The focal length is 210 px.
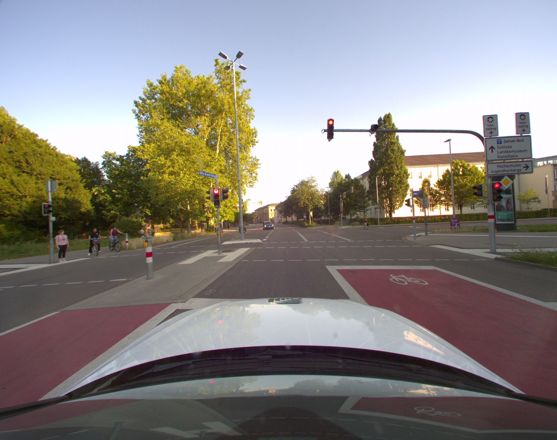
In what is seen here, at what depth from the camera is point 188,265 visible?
25.5 ft

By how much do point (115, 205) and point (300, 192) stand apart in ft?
120

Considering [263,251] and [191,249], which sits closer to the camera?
[263,251]

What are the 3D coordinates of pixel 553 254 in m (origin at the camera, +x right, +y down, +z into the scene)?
(8.27, 1.07, 6.35)

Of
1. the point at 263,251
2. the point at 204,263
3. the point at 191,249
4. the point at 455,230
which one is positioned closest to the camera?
the point at 204,263

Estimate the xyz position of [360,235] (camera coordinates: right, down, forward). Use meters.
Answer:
(7.25, 1.55, 19.23)

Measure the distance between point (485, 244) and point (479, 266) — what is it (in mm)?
6149

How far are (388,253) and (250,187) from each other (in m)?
34.9

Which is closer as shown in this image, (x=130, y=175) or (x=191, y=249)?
(x=191, y=249)

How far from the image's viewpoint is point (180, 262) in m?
8.67

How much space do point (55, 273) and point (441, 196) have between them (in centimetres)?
5397

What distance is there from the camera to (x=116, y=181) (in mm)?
40669

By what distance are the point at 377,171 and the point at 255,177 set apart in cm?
2409

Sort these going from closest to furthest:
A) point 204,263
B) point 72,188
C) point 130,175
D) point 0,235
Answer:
point 204,263, point 0,235, point 72,188, point 130,175

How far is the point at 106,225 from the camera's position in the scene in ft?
150

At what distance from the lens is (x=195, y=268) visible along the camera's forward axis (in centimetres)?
722

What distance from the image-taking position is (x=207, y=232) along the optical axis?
36.7 meters

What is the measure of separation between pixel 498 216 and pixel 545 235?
492cm

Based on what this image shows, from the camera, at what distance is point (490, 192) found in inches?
692

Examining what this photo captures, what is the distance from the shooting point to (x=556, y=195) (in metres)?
41.0

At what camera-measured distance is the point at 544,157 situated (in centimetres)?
4866

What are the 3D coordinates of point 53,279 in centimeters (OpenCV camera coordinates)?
(-769, 201, 701)

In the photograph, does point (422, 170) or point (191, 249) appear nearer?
point (191, 249)
